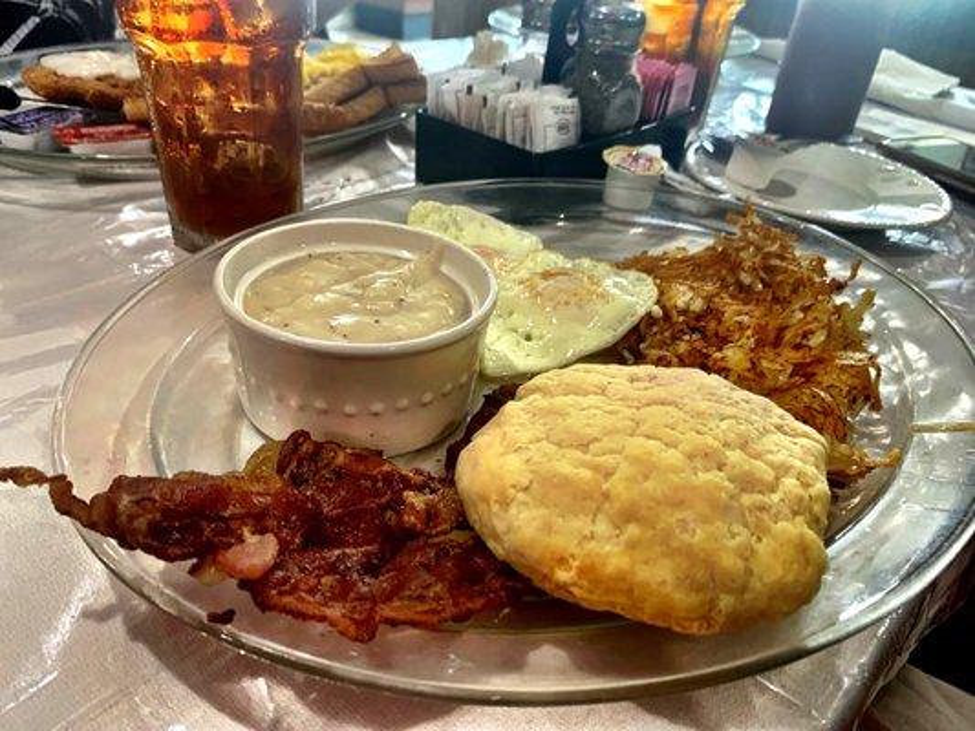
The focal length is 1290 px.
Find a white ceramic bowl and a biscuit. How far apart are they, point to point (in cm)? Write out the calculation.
White ceramic bowl: at (346, 370), depth: about 39.7 cm
Biscuit: at (653, 494), depth: about 35.3 cm
Offset across the image: about 9.5 cm
Depth offset = 39.7 - 35.3 = 4.4 cm
Total distance = sqrt(offset across the image^2 + depth offset^2) = sqrt(9.5^2 + 4.4^2) = 10.5 cm
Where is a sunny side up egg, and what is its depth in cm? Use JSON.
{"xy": [542, 295], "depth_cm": 47.5}
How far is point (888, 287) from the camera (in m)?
0.51
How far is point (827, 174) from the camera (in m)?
0.61
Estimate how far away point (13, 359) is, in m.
0.45
